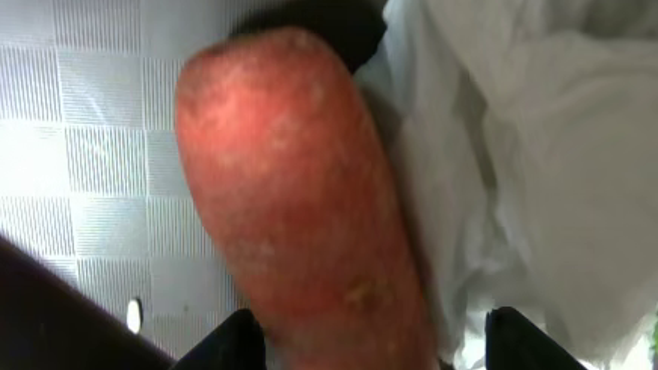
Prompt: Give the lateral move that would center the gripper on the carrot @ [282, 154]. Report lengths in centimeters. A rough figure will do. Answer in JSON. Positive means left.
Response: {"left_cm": 1}

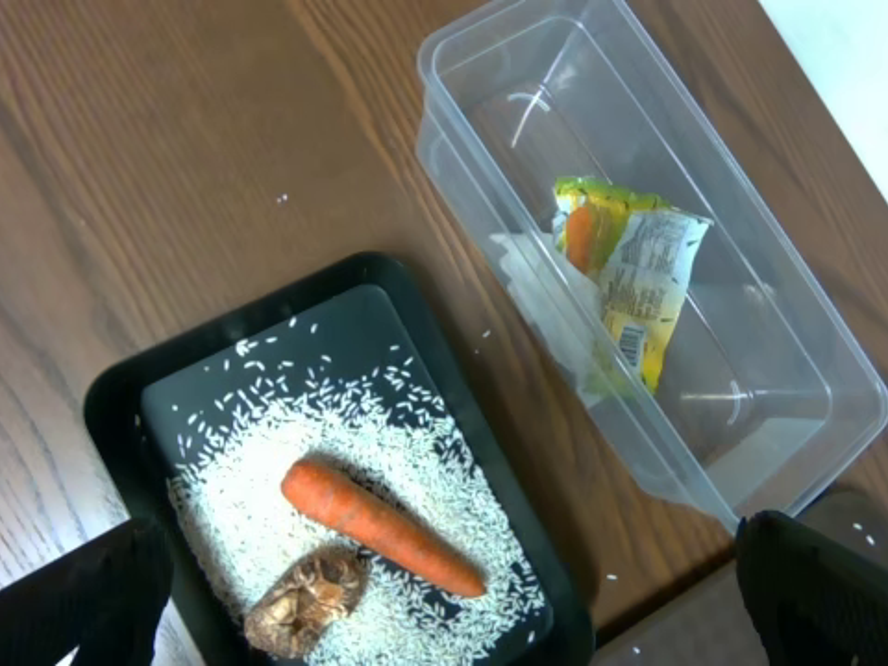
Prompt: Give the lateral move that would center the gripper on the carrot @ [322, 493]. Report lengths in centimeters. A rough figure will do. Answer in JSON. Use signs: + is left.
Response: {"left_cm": 7}

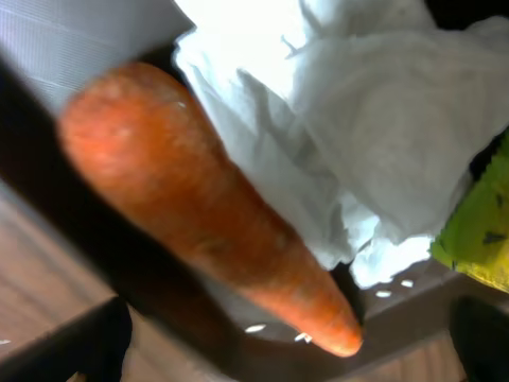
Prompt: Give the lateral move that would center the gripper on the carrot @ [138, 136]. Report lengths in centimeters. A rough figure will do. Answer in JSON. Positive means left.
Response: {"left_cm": 3}

